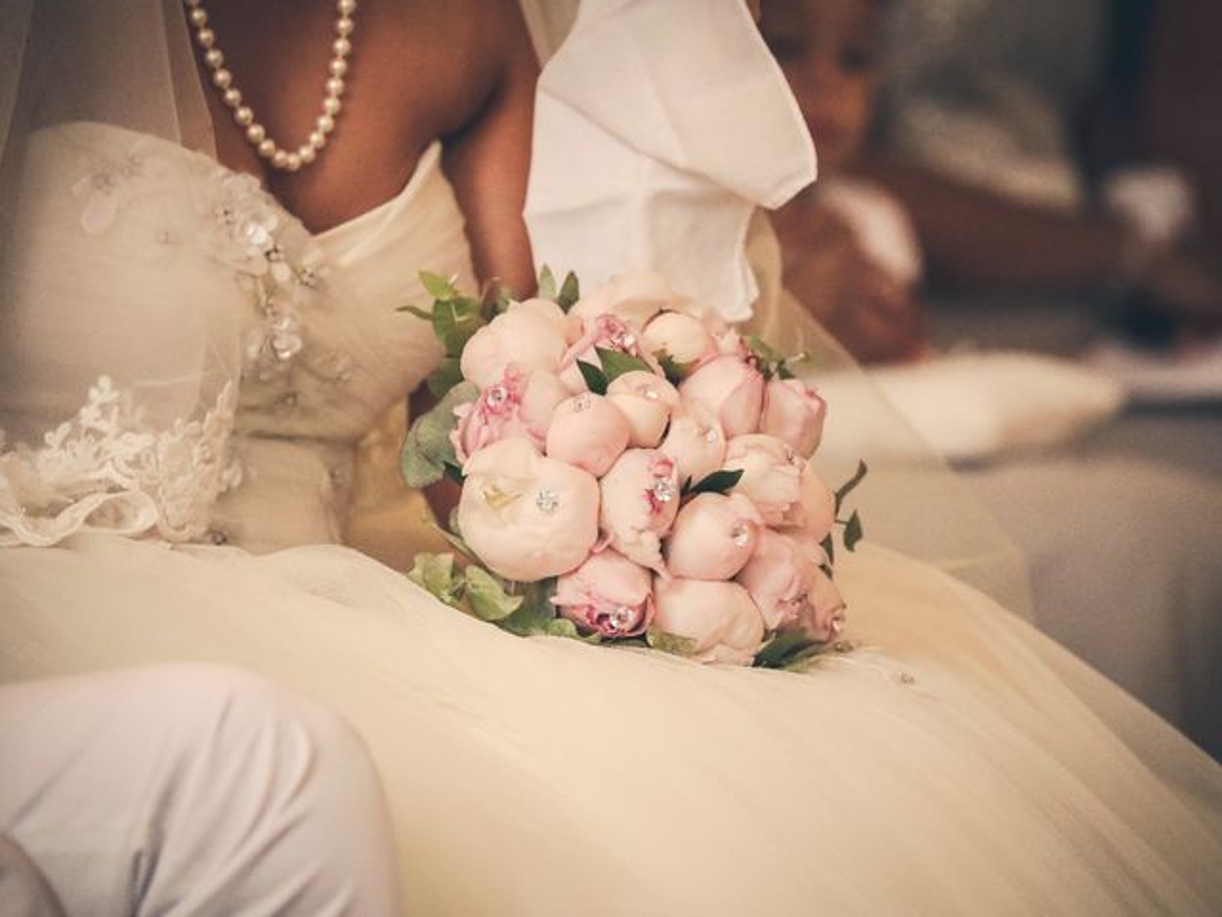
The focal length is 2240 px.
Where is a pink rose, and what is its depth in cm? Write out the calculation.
Position in the image: (527, 511)
Opposite edges: (466, 463), (585, 556)
Size in the image = sqrt((585 - 466)^2 + (556 - 463)^2) = 151 px
Physical size ≈ 7.0 cm
Depth = focal length * physical size / size in the image = 2240 * 7.0 / 151 = 103.8 cm
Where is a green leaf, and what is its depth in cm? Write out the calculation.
Position in the image: (434, 438)
Opposite edges: (409, 486), (464, 383)
Size in the image = sqrt((464 - 409)^2 + (486 - 383)^2) = 117 px
Physical size ≈ 5.9 cm
Depth = focal length * physical size / size in the image = 2240 * 5.9 / 117 = 113.0 cm
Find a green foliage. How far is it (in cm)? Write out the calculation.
Position in the image: (787, 650)
Opposite edges: (755, 661), (823, 644)
Size in the image = sqrt((823 - 755)^2 + (661 - 644)^2) = 70 px
Physical size ≈ 3.6 cm
Depth = focal length * physical size / size in the image = 2240 * 3.6 / 70 = 115.2 cm
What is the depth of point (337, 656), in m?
1.036
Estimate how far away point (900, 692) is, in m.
1.154
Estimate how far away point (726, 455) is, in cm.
109.4
